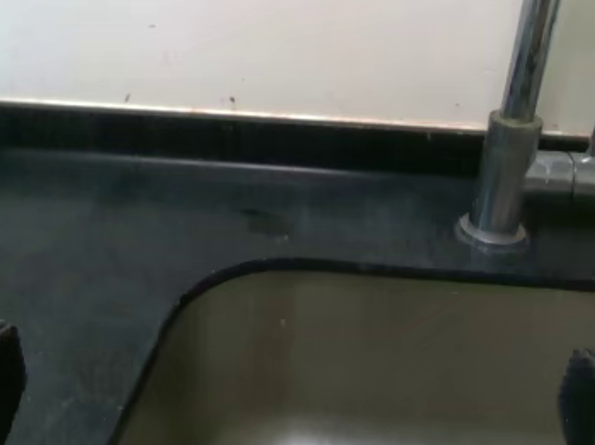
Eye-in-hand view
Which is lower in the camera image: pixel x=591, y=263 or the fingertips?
the fingertips

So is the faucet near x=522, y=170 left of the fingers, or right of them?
right

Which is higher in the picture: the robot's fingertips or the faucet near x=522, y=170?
the faucet near x=522, y=170

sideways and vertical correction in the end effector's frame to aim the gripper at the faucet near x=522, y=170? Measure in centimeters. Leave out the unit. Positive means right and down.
[16.4, 12.0]

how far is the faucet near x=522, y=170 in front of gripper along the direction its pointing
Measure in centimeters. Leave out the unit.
28.9

